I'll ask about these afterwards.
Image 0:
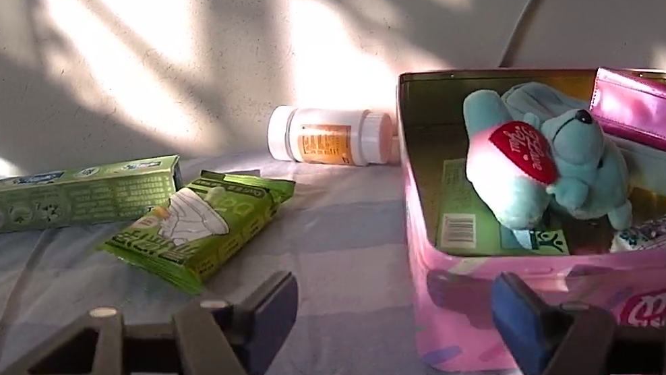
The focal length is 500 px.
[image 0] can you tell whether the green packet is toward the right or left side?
Left.
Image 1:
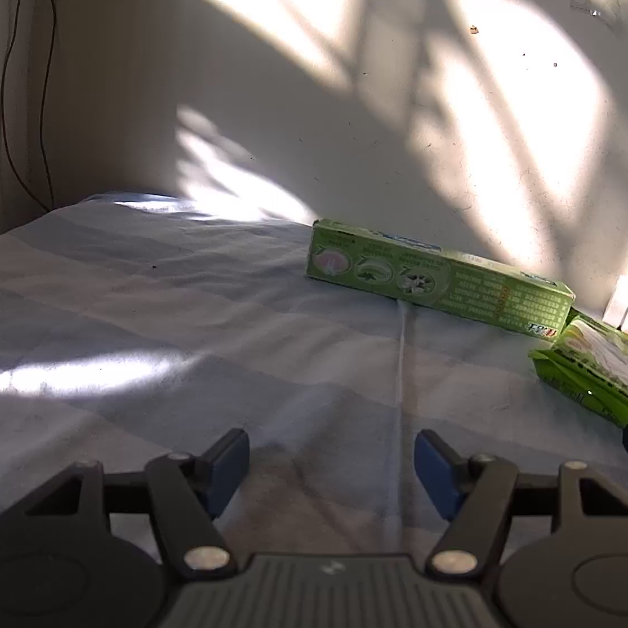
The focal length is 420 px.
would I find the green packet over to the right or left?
Right.
